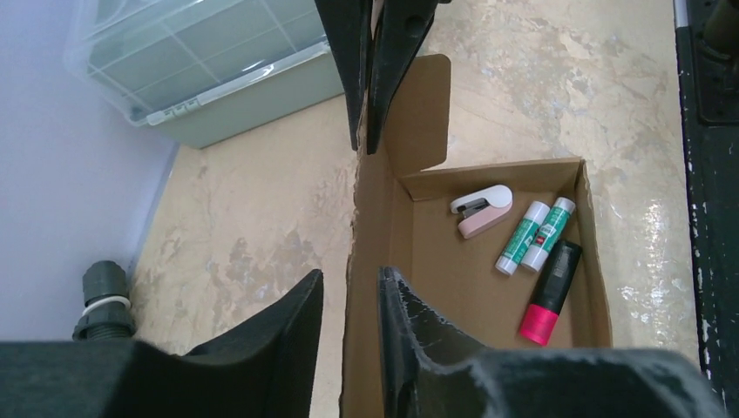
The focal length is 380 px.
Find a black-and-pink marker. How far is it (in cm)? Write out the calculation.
Location: (552, 292)
Opposite edges: (531, 340), (570, 242)
Size in the image = sqrt((570 - 531)**2 + (340 - 242)**2) = 105 px
Real size ~ 10.4 cm
Depth = focal length * real size / size in the image = 380 * 10.4 / 105 = 37.6 cm
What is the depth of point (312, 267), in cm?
47.4
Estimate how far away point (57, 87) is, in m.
0.500
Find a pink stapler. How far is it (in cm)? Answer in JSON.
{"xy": [481, 210], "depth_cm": 40.3}
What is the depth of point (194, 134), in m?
0.563
